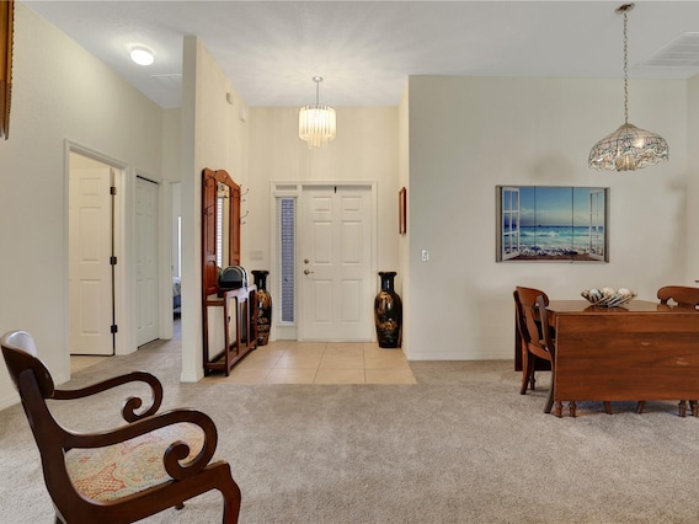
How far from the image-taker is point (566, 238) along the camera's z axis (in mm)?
4007

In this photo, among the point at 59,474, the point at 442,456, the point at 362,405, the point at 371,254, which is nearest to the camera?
the point at 59,474

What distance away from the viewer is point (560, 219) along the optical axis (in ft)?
13.1

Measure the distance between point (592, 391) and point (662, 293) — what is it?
3.59 ft

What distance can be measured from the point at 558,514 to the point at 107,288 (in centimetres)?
448

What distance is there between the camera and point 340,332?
16.0ft

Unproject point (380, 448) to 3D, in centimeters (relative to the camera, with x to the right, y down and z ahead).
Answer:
(18, 106, 214)

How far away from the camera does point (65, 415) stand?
2649 mm

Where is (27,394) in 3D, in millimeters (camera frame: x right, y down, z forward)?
(-838, 345, 993)

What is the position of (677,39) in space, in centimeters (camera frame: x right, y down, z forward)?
(287, -194, 325)

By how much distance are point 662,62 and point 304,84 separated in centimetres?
359

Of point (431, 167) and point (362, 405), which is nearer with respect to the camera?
point (362, 405)

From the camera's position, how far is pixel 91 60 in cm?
363

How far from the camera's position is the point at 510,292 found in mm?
4054

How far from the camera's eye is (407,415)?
8.52 feet

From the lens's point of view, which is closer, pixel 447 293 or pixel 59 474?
pixel 59 474

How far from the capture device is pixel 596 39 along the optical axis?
10.8 ft

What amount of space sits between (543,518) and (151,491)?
1.52m

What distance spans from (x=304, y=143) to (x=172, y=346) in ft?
9.85

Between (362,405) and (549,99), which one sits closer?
(362,405)

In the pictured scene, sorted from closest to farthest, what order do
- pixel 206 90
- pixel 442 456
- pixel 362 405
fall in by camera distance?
pixel 442 456
pixel 362 405
pixel 206 90

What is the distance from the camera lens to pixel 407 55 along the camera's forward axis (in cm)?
359

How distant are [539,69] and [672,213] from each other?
212 centimetres
